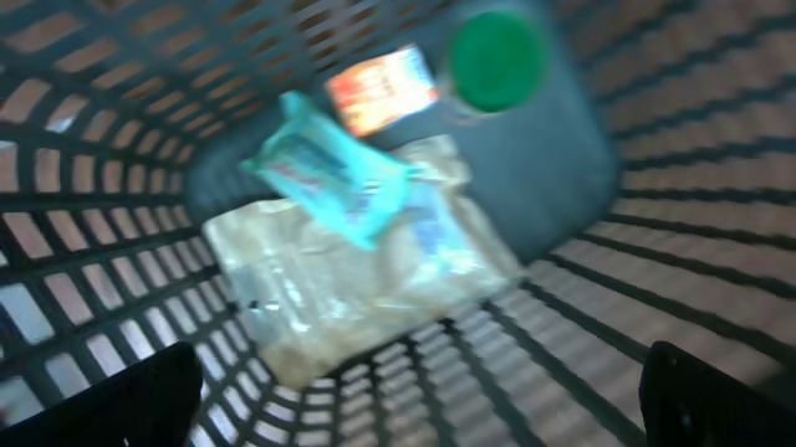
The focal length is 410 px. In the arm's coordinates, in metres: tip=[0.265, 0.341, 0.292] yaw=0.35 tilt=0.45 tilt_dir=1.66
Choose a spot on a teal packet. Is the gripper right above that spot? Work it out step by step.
Teal packet: pixel (331, 174)
Going straight down, the gripper lands at: (362, 257)
Offset right in the image ≈ -0.027 m
Offset up in the image ≈ 0.068 m
Image right, in the arm's axes = (cos(yaw), sin(yaw)) = (cos(0.35), sin(0.35)) = (0.939, 0.343)
Image up, in the arm's axes = (-sin(yaw), cos(yaw)) = (-0.343, 0.939)
Move = offset right * image right + offset up * image up = -0.027 * (0.939, 0.343) + 0.068 * (-0.343, 0.939) = (-0.049, 0.055) m
Target = tip + move = (0.265, 0.341) + (-0.049, 0.055) = (0.216, 0.396) m
Length of the move = sqrt((-0.049)^2 + 0.055^2) = 0.074 m
Lined up (within 0.02 m)? 0.074 >= 0.02, so no
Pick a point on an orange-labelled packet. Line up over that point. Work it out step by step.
Orange-labelled packet: pixel (382, 91)
Going straight down, the gripper lands at: (362, 257)
Offset right in the image ≈ 0.015 m
Offset up in the image ≈ 0.141 m
Image right, in the arm's axes = (cos(yaw), sin(yaw)) = (cos(0.35), sin(0.35)) = (0.939, 0.343)
Image up, in the arm's axes = (-sin(yaw), cos(yaw)) = (-0.343, 0.939)
Move = offset right * image right + offset up * image up = 0.015 * (0.939, 0.343) + 0.141 * (-0.343, 0.939) = (-0.034, 0.138) m
Target = tip + move = (0.265, 0.341) + (-0.034, 0.138) = (0.231, 0.479) m
Length of the move = sqrt((-0.034)^2 + 0.138^2) = 0.142 m
Lined up before the move (within 0.02 m)? 0.142 >= 0.02, so no
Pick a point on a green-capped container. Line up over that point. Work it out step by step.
Green-capped container: pixel (499, 56)
Going straight down, the gripper lands at: (362, 257)
Offset right in the image ≈ 0.094 m
Offset up in the image ≈ 0.151 m
Image right, in the arm's axes = (cos(yaw), sin(yaw)) = (cos(0.35), sin(0.35)) = (0.939, 0.343)
Image up, in the arm's axes = (-sin(yaw), cos(yaw)) = (-0.343, 0.939)
Move = offset right * image right + offset up * image up = 0.094 * (0.939, 0.343) + 0.151 * (-0.343, 0.939) = (0.036, 0.174) m
Target = tip + move = (0.265, 0.341) + (0.036, 0.174) = (0.301, 0.515) m
Length of the move = sqrt(0.036^2 + 0.174^2) = 0.178 m
Lined up before the move (within 0.02 m)? 0.178 >= 0.02, so no
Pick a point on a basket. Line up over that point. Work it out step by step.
Basket: pixel (697, 186)
Going straight down, the gripper lands at: (362, 257)
Offset right in the image ≈ 0.236 m
Offset up in the image ≈ 0.058 m
Image right, in the arm's axes = (cos(yaw), sin(yaw)) = (cos(0.35), sin(0.35)) = (0.939, 0.343)
Image up, in the arm's axes = (-sin(yaw), cos(yaw)) = (-0.343, 0.939)
Move = offset right * image right + offset up * image up = 0.236 * (0.939, 0.343) + 0.058 * (-0.343, 0.939) = (0.202, 0.135) m
Target = tip + move = (0.265, 0.341) + (0.202, 0.135) = (0.467, 0.476) m
Length of the move = sqrt(0.202^2 + 0.135^2) = 0.243 m
Lined up before the move (within 0.02 m)? 0.243 >= 0.02, so no
